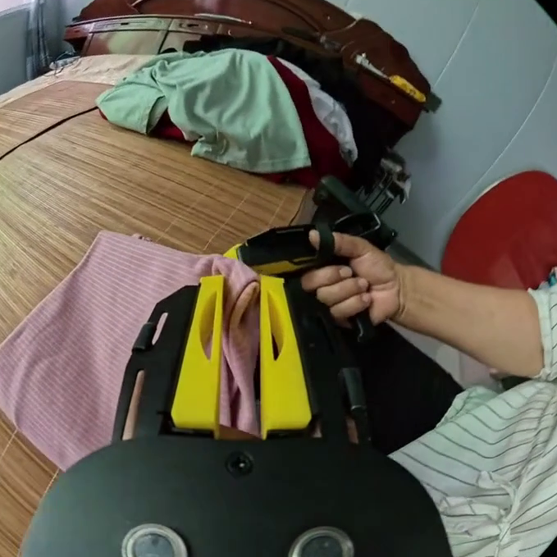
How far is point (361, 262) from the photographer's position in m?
0.233

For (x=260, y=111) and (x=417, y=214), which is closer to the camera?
(x=260, y=111)

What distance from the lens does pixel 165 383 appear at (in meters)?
0.063

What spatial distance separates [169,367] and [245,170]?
21.58 inches

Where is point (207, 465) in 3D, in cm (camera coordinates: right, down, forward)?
(-1.5, 4.4, 4.2)

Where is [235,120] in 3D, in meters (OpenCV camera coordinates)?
(-0.084, -0.357, 0.446)

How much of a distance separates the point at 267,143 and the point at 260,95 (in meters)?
0.132

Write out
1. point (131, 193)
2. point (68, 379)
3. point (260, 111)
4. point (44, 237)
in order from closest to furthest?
point (68, 379), point (44, 237), point (131, 193), point (260, 111)

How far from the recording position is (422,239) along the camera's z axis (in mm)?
1670

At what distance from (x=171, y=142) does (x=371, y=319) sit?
62.0 centimetres

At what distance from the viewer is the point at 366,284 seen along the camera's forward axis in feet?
0.772

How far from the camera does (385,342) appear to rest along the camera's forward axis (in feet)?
1.116

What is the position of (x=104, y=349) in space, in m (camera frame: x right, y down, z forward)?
(-0.200, 0.084, 0.212)

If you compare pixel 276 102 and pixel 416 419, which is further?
pixel 276 102

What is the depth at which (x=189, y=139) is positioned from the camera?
1.585ft

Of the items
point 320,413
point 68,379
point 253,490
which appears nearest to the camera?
point 253,490

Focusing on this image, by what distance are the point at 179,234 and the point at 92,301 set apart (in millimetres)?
187

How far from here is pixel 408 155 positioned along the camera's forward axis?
1256 mm

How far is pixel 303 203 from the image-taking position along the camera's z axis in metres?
0.551

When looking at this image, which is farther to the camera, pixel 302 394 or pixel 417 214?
pixel 417 214

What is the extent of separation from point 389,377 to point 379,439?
9.1 centimetres

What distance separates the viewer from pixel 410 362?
33.6 cm

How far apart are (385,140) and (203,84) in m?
0.941
